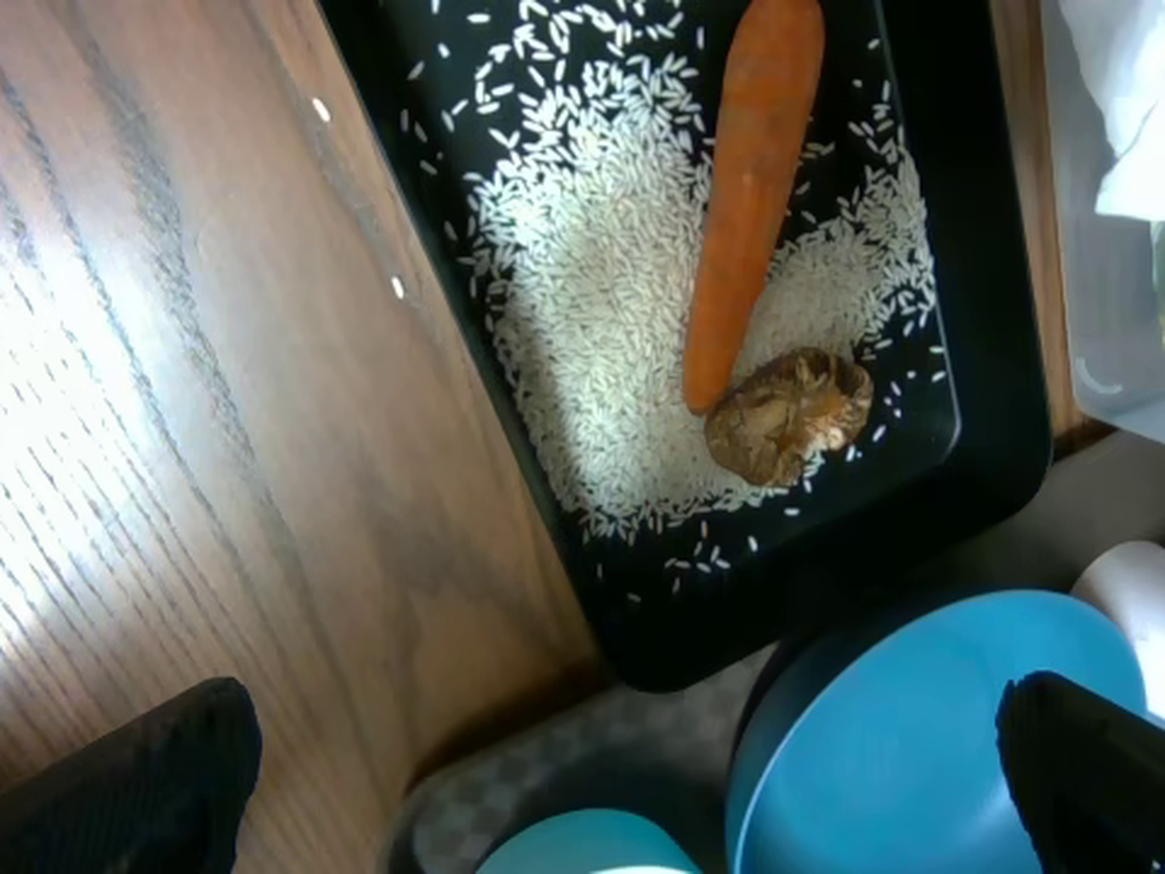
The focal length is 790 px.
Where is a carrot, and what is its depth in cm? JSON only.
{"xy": [780, 37], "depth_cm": 23.3}
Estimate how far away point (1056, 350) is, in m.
0.34
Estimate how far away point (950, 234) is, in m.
0.29
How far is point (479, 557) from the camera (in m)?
0.28
